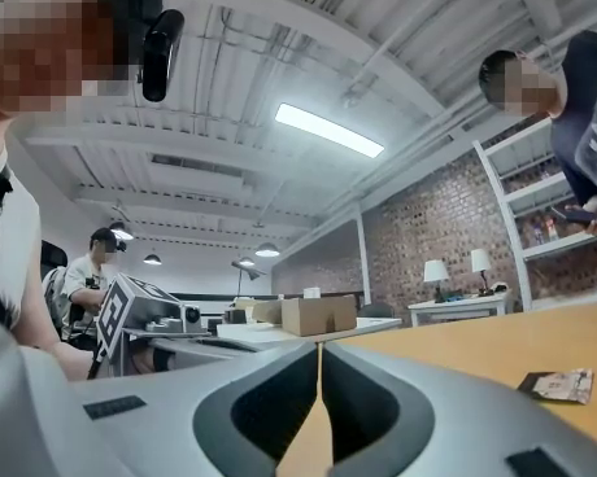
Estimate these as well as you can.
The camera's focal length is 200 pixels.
The point at <492, 289> has a depth from the camera of 111cm.
From the viewpoint of this photo, the point at <409, 135> is 221cm away.
In terms of distance to the camera, between the point at <382, 231> and the point at <264, 125> the larger belongs to the point at <382, 231>.
A straight line from the point at <492, 289> to the point at <264, 125> would be 288cm long.
